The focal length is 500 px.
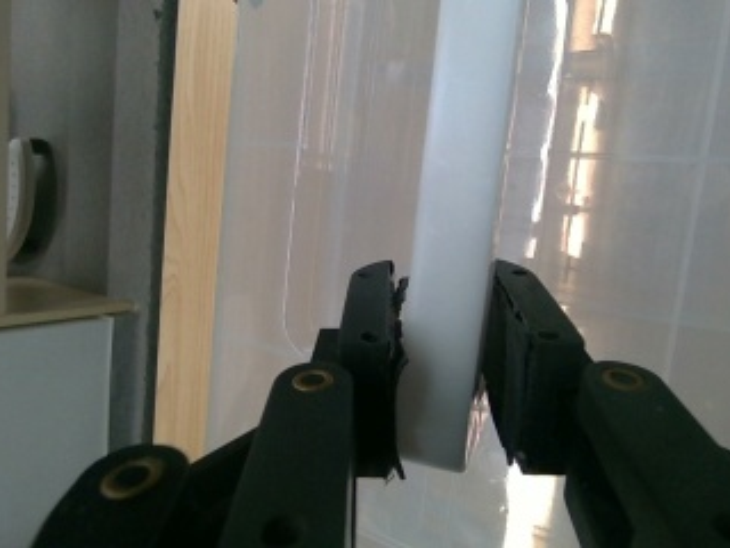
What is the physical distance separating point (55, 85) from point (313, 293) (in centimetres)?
175.2

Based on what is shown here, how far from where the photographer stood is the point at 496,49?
0.082 m

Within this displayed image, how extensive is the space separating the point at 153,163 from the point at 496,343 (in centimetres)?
150.7

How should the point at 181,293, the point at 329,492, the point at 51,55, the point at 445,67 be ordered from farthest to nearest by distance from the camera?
1. the point at 51,55
2. the point at 181,293
3. the point at 445,67
4. the point at 329,492

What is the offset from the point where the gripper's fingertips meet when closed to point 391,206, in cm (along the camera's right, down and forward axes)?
(0.3, -5.2, 21.8)

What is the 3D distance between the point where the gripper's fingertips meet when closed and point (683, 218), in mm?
201

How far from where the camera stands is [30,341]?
125.9cm

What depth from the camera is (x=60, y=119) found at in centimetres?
166.4

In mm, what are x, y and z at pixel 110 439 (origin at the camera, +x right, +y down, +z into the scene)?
(-736, 480, 1462)

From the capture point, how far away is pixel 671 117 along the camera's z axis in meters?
0.245

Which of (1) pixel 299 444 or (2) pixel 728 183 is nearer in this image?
(1) pixel 299 444

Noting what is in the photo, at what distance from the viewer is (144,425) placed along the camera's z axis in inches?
58.26

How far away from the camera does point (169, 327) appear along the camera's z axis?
0.462 meters

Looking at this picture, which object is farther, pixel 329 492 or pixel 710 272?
pixel 710 272

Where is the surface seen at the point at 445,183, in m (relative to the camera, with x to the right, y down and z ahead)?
(0.014, -0.016, 0.087)

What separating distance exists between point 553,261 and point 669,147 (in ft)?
0.270

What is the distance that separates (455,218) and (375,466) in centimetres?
4.5

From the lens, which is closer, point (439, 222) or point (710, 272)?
point (439, 222)

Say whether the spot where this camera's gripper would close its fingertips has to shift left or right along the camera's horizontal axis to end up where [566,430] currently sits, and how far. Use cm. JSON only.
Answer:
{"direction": "right", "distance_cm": 1.8}

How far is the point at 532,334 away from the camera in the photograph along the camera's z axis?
78 millimetres

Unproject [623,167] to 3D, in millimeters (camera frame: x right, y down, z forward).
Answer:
(139, -57, 258)

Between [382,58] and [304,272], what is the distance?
0.525 ft

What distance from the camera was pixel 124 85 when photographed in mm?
1486

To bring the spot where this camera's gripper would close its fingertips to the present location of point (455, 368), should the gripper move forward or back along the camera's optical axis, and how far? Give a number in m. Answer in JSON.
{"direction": "back", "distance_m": 0.024}

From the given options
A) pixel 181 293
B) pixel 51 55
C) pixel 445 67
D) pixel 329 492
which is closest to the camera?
pixel 329 492

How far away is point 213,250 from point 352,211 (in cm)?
14.6

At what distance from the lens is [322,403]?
69 mm
